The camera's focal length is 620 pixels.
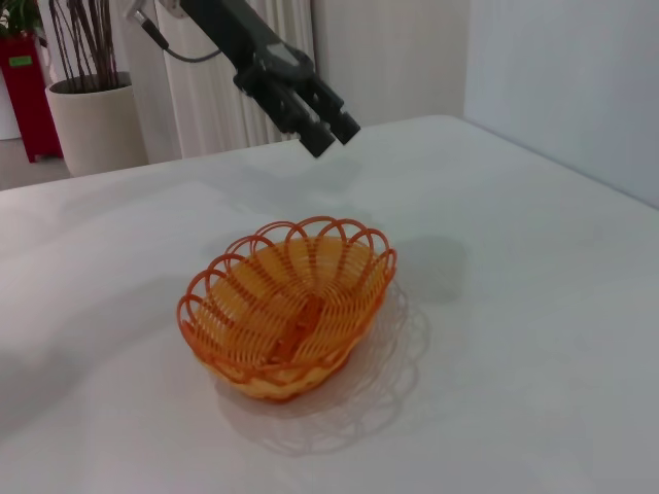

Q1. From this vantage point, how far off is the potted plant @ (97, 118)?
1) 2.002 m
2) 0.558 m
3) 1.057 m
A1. 1

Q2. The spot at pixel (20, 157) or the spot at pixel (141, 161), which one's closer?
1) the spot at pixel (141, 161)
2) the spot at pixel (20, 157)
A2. 1

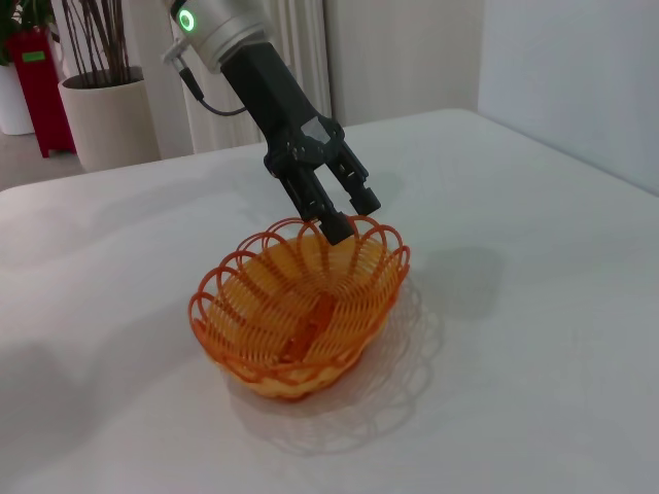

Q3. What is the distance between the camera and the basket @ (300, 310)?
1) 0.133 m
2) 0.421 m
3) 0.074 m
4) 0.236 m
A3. 2

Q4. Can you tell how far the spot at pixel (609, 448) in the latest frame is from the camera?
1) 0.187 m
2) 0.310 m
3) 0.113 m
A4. 2

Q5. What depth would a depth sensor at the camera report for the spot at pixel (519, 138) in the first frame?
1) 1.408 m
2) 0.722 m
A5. 2

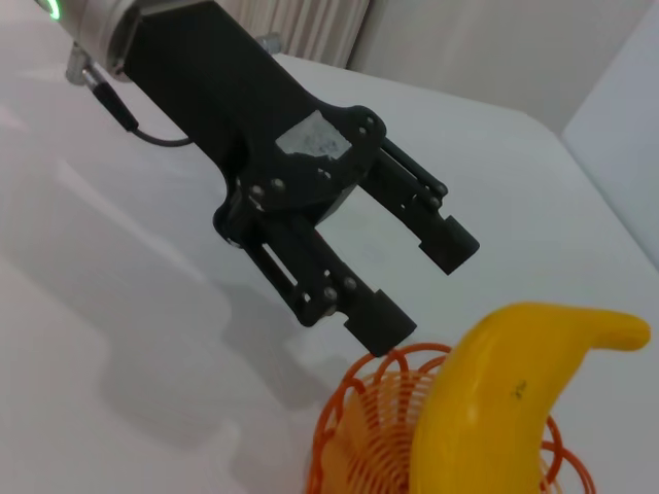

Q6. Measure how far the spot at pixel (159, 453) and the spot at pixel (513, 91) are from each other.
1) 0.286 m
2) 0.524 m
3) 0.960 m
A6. 3

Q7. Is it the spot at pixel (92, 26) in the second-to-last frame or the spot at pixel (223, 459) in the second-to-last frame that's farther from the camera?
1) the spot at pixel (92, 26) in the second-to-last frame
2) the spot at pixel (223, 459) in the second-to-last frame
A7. 1

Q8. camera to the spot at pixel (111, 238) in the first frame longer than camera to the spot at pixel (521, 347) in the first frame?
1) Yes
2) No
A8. 1

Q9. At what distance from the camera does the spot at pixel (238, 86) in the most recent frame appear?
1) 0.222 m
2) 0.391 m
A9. 1

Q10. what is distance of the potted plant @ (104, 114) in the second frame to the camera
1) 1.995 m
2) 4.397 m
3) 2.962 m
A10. 1

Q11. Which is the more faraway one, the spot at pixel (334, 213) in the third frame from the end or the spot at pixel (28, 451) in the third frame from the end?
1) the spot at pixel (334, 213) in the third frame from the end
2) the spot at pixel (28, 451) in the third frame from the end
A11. 1

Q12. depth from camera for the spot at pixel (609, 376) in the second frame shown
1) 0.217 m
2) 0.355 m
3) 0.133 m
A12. 2

